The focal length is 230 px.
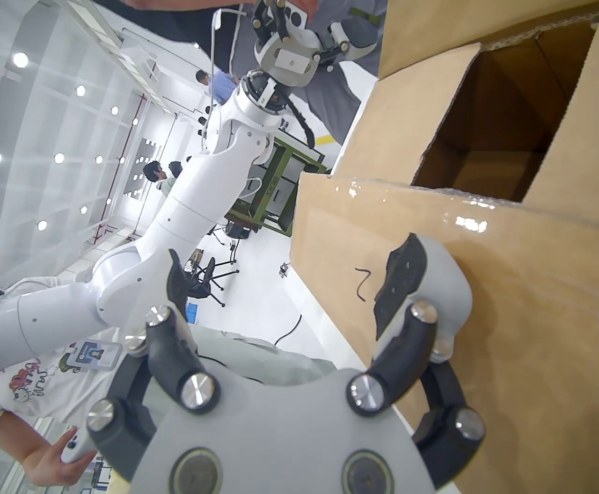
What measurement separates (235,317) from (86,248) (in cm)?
489.5

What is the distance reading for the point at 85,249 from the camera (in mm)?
5116

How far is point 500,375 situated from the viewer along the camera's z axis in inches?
3.09

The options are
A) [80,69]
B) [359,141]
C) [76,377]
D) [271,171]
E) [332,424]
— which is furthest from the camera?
[80,69]

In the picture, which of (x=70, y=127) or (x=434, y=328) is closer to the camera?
(x=434, y=328)

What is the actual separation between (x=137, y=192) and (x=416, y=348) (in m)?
6.838

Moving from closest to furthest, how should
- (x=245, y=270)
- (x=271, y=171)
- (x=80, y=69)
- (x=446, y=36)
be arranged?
(x=446, y=36), (x=271, y=171), (x=245, y=270), (x=80, y=69)

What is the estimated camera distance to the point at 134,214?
5.637 m

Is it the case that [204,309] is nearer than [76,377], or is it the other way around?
[76,377]

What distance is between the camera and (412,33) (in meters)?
0.190

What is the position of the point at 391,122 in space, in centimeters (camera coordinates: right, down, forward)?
(9.3, -10.8, 20.2)

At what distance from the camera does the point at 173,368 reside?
6.4 centimetres

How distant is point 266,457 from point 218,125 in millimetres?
372

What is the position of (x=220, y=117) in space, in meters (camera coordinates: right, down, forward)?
(-0.106, -0.181, 0.327)

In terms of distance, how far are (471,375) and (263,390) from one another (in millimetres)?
90

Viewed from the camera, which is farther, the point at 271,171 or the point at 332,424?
the point at 271,171

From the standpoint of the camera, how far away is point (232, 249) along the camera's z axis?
3808 mm

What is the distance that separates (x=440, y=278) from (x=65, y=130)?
5.856 m

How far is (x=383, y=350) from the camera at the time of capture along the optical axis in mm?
70

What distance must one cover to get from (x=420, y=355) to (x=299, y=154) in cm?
181.0

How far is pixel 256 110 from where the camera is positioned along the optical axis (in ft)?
0.990

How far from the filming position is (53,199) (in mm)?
3920

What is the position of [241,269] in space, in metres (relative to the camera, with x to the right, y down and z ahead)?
(-0.735, 0.436, 3.214)
